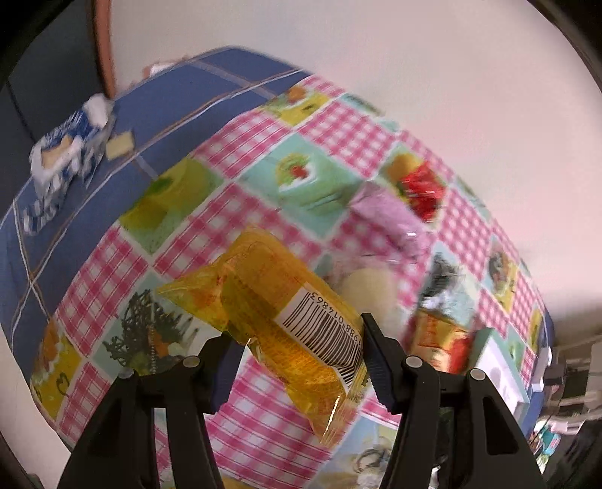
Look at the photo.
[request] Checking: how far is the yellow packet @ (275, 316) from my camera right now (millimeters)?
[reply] I'd say 81 millimeters.
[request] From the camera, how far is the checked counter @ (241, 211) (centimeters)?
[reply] 21.9 centimeters.
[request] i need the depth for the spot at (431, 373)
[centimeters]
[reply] Its depth is about 6.3 centimeters.
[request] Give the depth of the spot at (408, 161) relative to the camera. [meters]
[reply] 0.301 meters or so.
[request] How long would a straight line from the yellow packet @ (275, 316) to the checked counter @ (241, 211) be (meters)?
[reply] Roughly 0.161 meters in a straight line.
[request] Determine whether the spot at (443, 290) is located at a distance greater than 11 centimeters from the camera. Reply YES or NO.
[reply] YES
